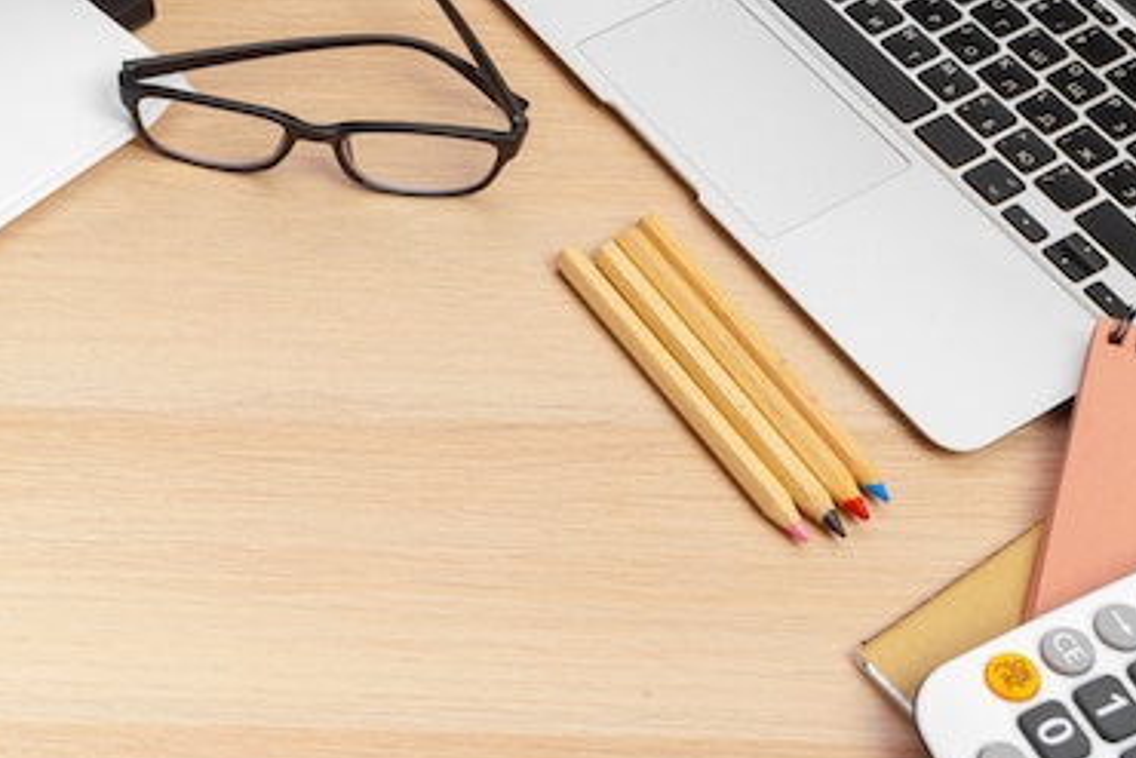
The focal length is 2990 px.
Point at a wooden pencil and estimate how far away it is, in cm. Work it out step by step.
Pixel: (683, 394)
Endpoints: (563, 250), (805, 541)
Size in the image = √((805 − 563)² + (541 − 250)²) = 378 px
Physical size ≈ 12.7 cm
Distance from the camera = focal length × physical size ÷ size in the image = 2990 × 12.7 ÷ 378 = 100.5 cm
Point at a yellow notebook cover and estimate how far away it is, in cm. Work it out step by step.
Pixel: (953, 621)
Endpoints: (876, 682), (1042, 532)
Size in the image = √((1042 − 876)² + (682 − 532)²) = 224 px
Physical size ≈ 7.2 cm
Distance from the camera = focal length × physical size ÷ size in the image = 2990 × 7.2 ÷ 224 = 96.1 cm
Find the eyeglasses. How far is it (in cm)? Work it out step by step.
Pixel: (348, 139)
Endpoints: (124, 99), (526, 118)
Size in the image = √((526 − 124)² + (118 − 99)²) = 402 px
Physical size ≈ 14.2 cm
Distance from the camera = focal length × physical size ÷ size in the image = 2990 × 14.2 ÷ 402 = 105.6 cm
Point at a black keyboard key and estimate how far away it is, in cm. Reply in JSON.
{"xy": [836, 35], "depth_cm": 107.3}
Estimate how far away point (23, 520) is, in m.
0.96
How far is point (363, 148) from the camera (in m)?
1.06
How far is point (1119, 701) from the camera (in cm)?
92.1
